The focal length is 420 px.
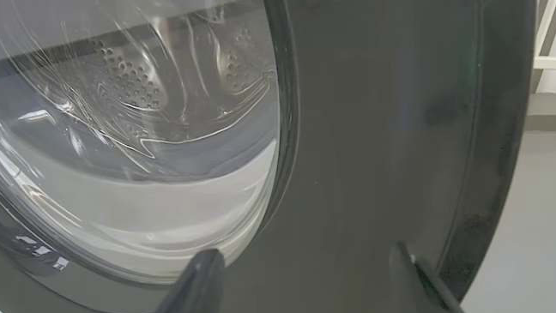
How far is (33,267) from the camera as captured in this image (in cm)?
31.9

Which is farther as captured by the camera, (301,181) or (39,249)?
(39,249)

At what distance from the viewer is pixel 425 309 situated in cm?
7.9

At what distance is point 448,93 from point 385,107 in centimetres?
2.0

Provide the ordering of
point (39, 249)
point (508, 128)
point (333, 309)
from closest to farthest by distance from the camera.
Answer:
1. point (508, 128)
2. point (333, 309)
3. point (39, 249)

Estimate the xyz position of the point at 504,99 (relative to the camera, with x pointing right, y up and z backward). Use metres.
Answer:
(0.064, 0.016, -0.114)

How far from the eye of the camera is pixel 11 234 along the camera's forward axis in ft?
1.076

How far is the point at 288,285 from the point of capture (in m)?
0.186

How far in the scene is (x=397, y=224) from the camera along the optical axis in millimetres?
143

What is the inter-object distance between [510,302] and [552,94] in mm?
1204

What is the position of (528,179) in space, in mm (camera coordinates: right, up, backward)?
(693, -64, -1103)

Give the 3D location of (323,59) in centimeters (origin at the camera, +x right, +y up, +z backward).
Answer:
(1.6, 3.2, -14.3)

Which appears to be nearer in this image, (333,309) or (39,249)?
(333,309)

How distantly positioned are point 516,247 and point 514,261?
0.053 m

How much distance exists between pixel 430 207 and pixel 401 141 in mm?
24

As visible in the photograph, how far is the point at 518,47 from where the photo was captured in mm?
109

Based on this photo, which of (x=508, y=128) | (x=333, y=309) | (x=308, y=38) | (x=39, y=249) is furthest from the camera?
(x=39, y=249)

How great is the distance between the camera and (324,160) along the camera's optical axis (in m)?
0.157

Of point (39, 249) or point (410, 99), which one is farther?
point (39, 249)

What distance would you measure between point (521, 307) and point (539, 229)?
290 mm

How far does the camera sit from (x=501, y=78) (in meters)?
0.113

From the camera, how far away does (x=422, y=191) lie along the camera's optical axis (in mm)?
135

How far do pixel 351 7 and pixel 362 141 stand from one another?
43 mm
